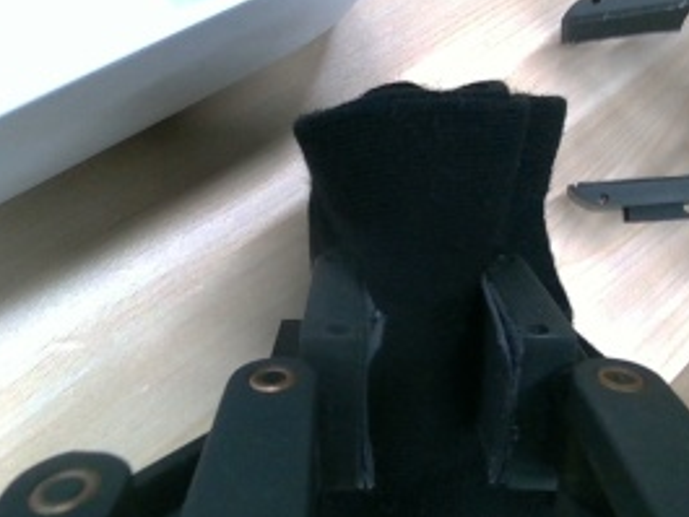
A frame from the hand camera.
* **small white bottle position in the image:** Not in the image
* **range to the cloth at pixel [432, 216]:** 85 millimetres
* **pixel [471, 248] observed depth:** 89 millimetres
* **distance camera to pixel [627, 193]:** 180 millimetres
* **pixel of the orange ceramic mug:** Orange ceramic mug not visible
